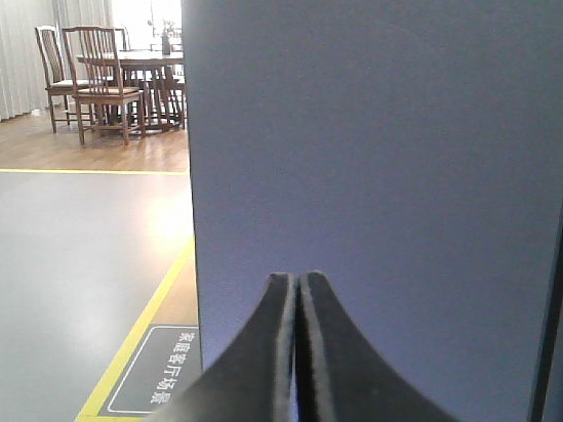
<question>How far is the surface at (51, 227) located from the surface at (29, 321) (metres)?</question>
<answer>The surface at (29, 321) lies at a distance from the surface at (51, 227) of about 0.868 m.</answer>
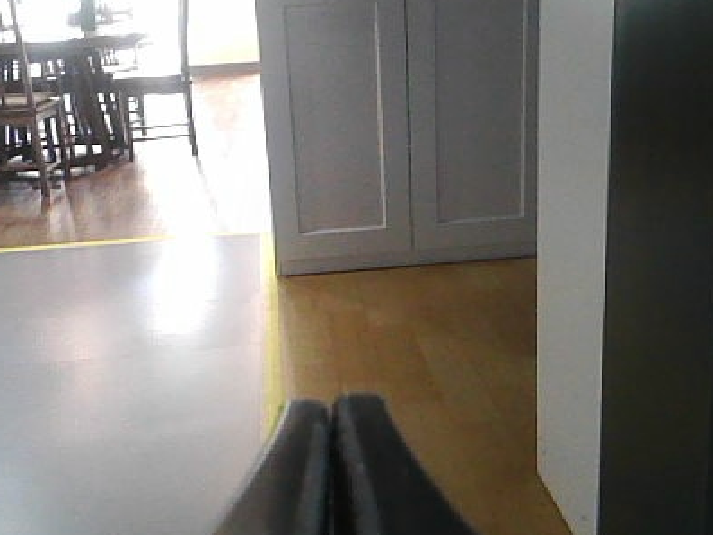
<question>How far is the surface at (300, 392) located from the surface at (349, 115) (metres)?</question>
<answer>The surface at (349, 115) lies at a distance from the surface at (300, 392) of about 0.948 m.</answer>
